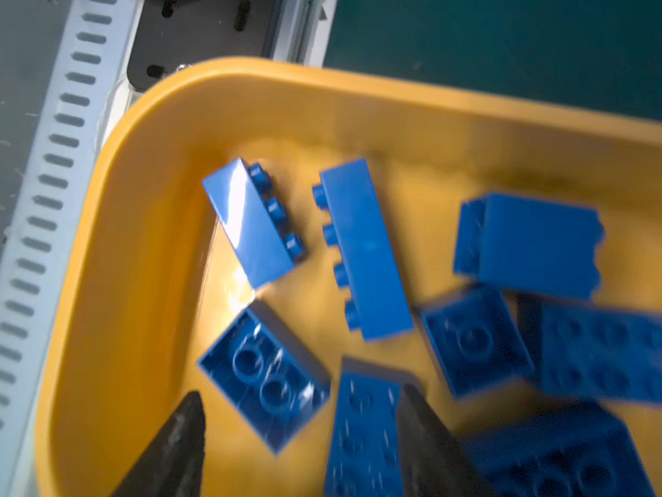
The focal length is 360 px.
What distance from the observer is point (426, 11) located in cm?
17.1

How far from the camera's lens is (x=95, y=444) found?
0.126 meters

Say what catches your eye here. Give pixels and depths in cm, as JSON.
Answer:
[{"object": "yellow rounded plastic tub", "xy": [277, 76], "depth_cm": 10.6}]

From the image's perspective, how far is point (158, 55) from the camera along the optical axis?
0.165 meters

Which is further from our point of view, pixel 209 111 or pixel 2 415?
pixel 2 415

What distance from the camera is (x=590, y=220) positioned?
0.458 feet

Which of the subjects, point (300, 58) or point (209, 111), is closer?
point (209, 111)

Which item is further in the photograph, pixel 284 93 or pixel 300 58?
pixel 300 58

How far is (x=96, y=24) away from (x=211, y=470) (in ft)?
0.731

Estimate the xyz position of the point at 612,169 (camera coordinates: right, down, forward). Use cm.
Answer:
(9.3, -2.6, 12.8)

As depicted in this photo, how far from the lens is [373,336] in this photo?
142mm

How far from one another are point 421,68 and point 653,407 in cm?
16.6

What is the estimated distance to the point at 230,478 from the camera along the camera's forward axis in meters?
0.171

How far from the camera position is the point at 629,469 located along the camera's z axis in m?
0.155

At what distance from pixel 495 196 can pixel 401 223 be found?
4.2 centimetres

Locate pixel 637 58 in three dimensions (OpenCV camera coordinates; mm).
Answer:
(139, -82, 171)

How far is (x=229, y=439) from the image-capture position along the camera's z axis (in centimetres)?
17.5

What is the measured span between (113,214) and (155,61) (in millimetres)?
93
